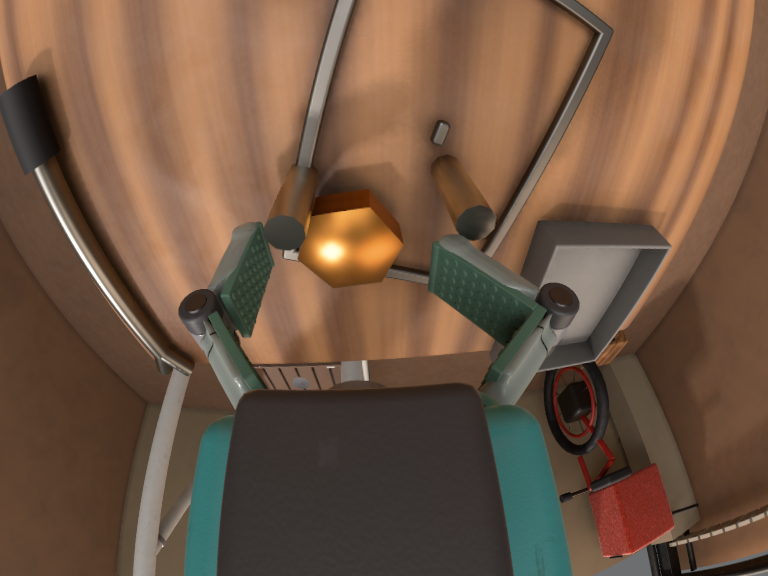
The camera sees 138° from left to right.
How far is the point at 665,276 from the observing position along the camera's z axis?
1.397 metres

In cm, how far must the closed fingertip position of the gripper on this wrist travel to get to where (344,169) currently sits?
4.0

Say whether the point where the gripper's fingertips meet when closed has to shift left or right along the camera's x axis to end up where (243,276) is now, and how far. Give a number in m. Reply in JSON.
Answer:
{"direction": "left", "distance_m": 0.043}

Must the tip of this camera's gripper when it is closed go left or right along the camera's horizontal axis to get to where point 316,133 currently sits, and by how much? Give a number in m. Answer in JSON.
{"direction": "left", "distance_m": 0.022}

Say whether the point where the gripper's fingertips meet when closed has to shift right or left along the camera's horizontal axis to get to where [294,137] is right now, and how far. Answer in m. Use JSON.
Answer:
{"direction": "left", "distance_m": 0.034}

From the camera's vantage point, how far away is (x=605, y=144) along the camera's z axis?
136 mm

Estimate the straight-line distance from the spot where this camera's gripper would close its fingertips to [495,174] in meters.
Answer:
0.077

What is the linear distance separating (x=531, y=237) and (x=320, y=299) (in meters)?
0.140

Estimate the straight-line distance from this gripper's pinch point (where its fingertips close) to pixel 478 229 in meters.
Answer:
0.047

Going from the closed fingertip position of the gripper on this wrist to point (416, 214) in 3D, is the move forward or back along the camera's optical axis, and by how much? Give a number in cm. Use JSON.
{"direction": "forward", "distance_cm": 3.2}

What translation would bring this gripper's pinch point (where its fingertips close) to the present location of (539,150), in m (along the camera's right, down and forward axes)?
(0.086, -0.049, 0.003)

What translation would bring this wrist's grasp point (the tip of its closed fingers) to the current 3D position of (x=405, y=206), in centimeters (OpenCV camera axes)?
(1.9, -2.2, 2.8)

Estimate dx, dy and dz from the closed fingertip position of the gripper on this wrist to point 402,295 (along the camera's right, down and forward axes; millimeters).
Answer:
(19, 25, 74)

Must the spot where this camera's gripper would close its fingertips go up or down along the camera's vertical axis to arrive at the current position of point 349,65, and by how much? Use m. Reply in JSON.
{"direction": "up", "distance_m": 0.073}

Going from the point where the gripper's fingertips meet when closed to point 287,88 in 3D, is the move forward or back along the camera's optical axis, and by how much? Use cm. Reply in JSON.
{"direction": "back", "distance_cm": 2.0}

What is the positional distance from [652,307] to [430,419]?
238.0 cm

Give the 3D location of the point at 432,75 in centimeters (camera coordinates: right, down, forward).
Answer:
(2.1, -9.1, 11.5)

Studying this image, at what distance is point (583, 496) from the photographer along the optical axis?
1.539 meters

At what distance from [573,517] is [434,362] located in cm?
147.6

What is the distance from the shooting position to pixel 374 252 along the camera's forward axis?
0.145 m
